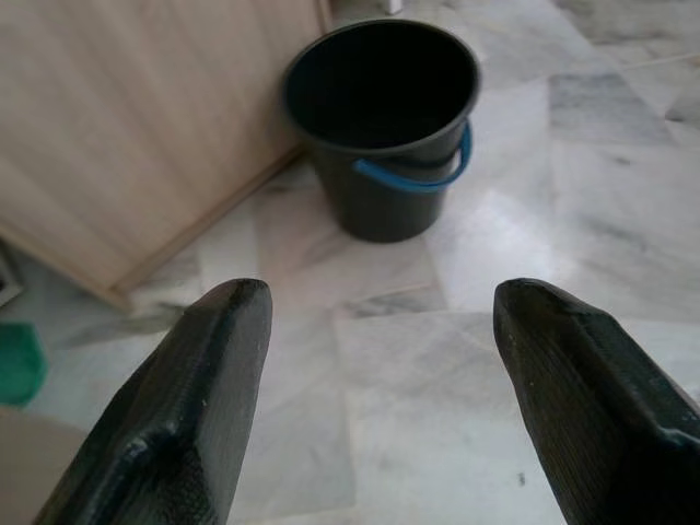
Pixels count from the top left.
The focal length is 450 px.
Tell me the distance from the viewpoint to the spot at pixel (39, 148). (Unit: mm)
Estimated at 545 mm.
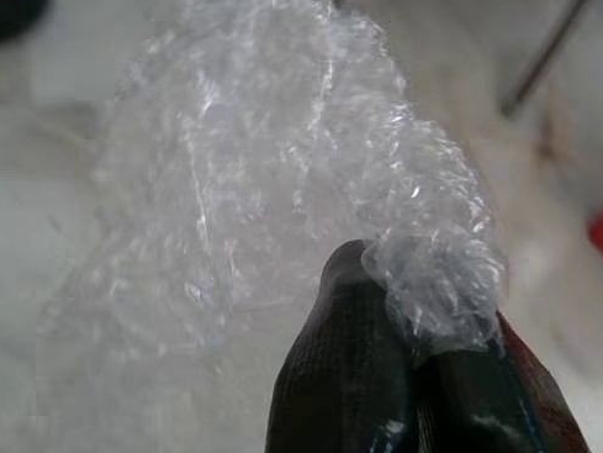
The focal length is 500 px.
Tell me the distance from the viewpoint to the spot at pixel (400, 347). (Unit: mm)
Estimated at 63 mm.
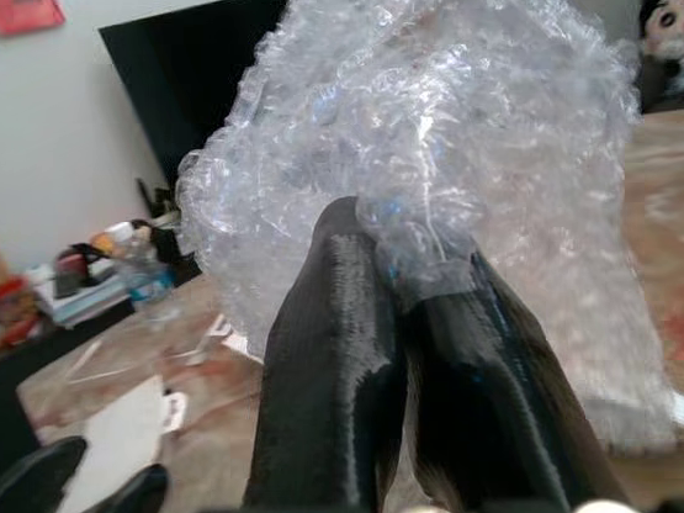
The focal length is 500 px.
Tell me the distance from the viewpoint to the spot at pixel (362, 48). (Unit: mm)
Estimated at 108 mm.
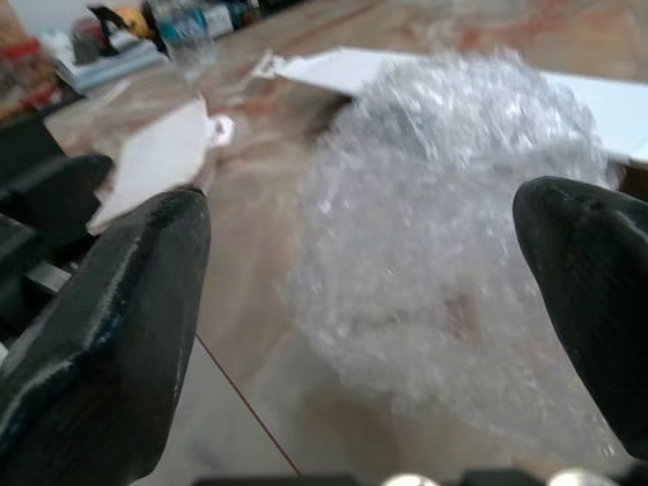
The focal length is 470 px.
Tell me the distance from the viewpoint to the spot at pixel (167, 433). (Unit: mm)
Estimated at 71 mm.
